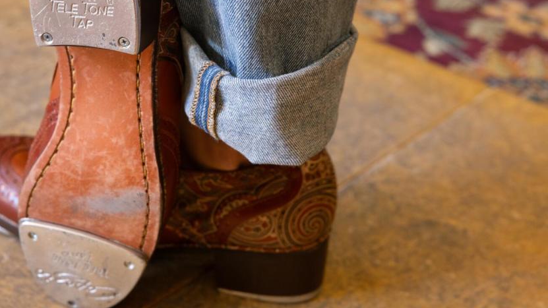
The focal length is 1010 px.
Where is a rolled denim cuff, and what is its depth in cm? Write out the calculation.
Position in the image: (267, 104)
Edge pixels: (184, 101), (338, 108)
Size in the image = sqrt((338 - 184)**2 + (108 - 101)**2) = 154 px
Real size ~ 8.8 cm
Depth = focal length * real size / size in the image = 1010 * 8.8 / 154 = 57.7 cm
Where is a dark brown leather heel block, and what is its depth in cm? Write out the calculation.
Position in the image: (272, 274)
Edge pixels: (216, 274), (323, 274)
Size in the image = 323 - 216 = 107 px
Real size ~ 7.0 cm
Depth = focal length * real size / size in the image = 1010 * 7.0 / 107 = 66.1 cm
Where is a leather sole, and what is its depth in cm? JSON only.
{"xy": [97, 111], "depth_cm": 59.1}
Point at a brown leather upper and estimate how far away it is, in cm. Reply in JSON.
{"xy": [198, 200], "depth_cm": 65.3}
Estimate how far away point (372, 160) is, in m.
0.838
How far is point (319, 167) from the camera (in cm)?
64.7
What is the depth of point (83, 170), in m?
0.602
